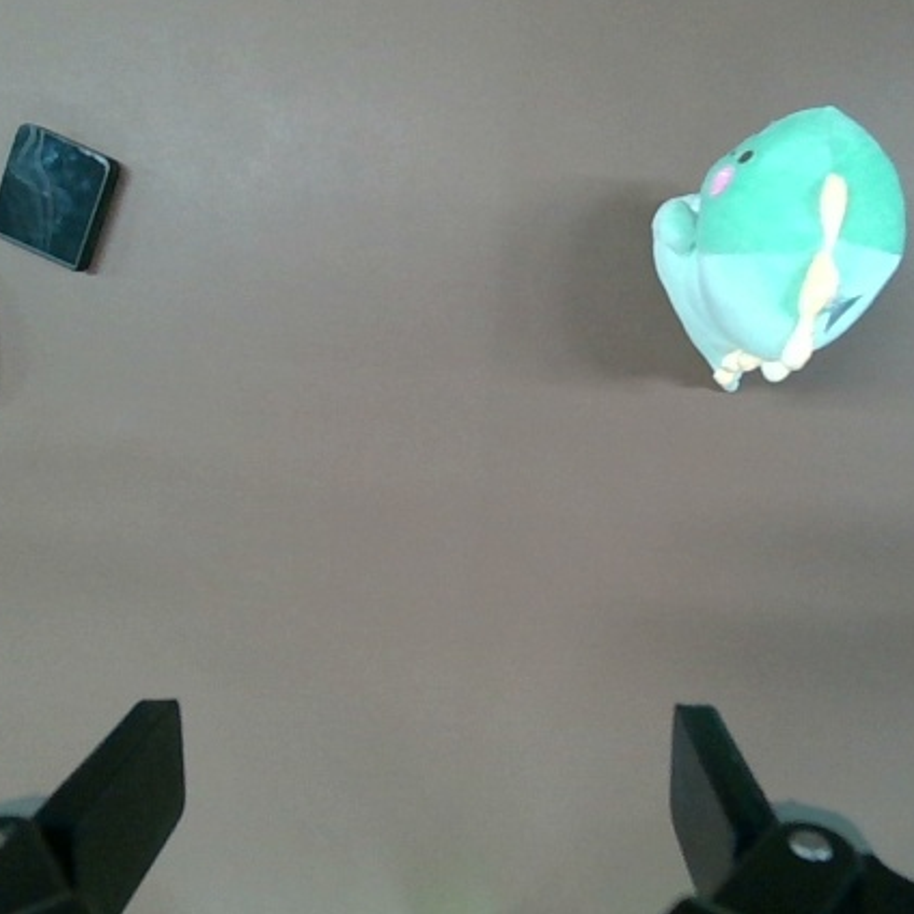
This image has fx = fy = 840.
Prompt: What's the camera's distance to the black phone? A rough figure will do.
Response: About 23 inches.

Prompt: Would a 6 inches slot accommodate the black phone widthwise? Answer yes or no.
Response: Yes.

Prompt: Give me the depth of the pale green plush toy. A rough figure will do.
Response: About 16 inches.

